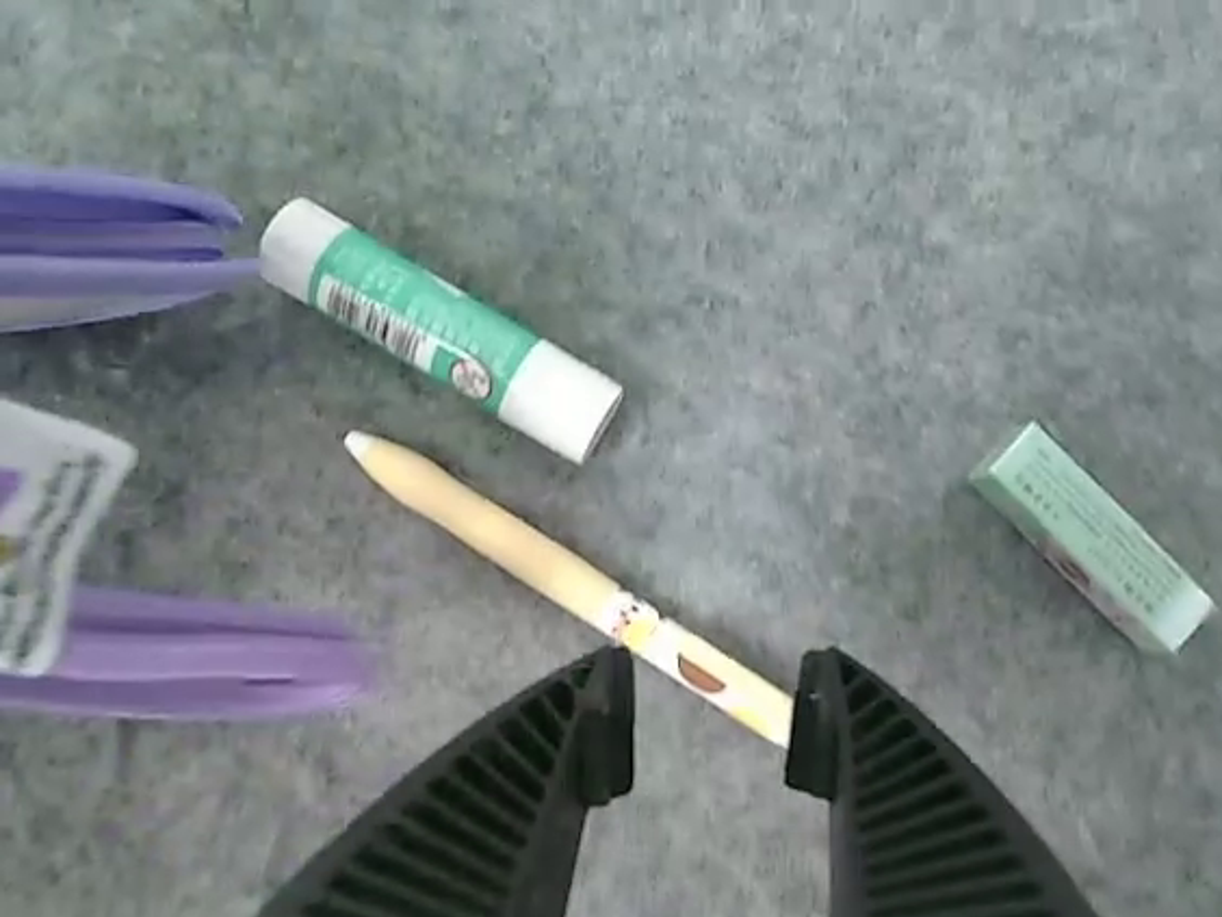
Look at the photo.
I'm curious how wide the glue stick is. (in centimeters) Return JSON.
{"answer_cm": 2.0}
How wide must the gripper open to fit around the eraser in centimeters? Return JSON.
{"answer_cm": 2.2}
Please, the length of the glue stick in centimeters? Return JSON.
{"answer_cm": 8.7}
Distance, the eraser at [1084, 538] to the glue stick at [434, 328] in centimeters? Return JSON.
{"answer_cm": 15.5}
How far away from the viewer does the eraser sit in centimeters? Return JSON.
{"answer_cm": 22.9}
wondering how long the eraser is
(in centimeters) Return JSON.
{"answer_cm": 6.3}
